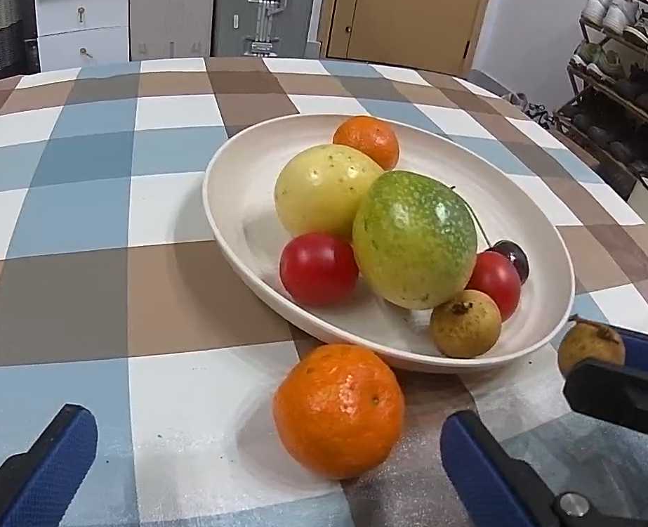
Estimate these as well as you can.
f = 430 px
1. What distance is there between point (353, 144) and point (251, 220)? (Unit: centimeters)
Somewhere around 7.8 centimetres.
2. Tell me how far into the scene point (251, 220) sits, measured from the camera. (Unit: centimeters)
Depth: 21.5 centimetres.
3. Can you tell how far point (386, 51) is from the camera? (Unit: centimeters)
211.6 centimetres.
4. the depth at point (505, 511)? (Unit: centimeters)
The camera is 7.4 centimetres from point (505, 511).
